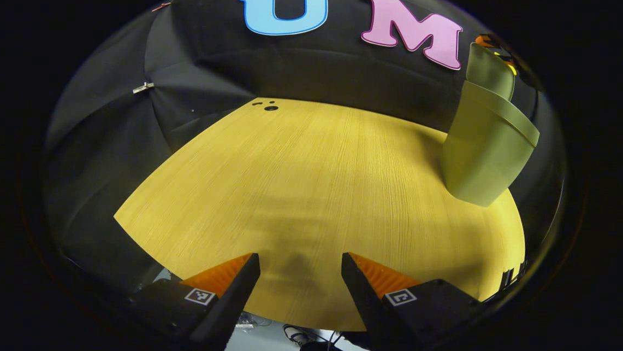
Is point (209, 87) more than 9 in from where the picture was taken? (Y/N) Y
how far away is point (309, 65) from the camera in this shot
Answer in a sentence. Point (309, 65) has a depth from the camera of 20.4 in.
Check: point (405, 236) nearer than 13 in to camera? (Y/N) Y
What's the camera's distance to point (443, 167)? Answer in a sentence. Point (443, 167) lies at roughly 14.6 in from the camera.
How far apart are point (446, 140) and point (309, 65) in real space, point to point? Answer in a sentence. The Euclidean distance from point (446, 140) to point (309, 65) measures 20.7 in.
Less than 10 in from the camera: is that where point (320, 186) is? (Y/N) N
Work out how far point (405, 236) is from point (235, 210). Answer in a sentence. The segment joining point (405, 236) and point (235, 210) has a length of 11.2 in.
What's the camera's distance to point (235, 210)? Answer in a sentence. From the viewpoint of this photo, point (235, 210) is 10.6 in away.
